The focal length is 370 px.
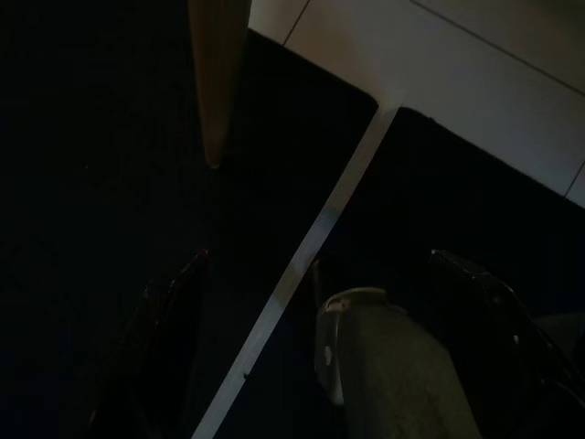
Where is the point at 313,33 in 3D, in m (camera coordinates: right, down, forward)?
(0.031, -0.274, 0.536)

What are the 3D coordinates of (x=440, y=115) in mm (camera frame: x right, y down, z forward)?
(219, -155, 543)

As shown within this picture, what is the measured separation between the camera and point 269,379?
536mm

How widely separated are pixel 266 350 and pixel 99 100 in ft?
1.407

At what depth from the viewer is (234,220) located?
52.7cm

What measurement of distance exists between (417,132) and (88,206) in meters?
0.485

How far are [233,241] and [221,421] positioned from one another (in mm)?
262

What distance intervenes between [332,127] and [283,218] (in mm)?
149

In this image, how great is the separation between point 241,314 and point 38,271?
0.292 metres

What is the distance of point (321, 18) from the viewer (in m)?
0.537

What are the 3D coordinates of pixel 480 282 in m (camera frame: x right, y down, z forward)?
(0.043, 0.014, 0.085)

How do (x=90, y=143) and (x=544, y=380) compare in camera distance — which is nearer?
(x=544, y=380)

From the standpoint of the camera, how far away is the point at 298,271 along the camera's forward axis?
534mm

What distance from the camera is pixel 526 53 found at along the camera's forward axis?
1.823 ft

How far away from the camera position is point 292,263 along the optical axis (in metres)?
0.534

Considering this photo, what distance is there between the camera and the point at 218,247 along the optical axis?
20.73 inches

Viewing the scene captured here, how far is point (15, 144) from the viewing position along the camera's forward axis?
0.508 m

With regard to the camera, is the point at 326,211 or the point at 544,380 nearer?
the point at 544,380

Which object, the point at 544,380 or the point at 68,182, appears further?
the point at 68,182

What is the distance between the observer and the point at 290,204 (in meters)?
0.532

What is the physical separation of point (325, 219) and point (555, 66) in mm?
425
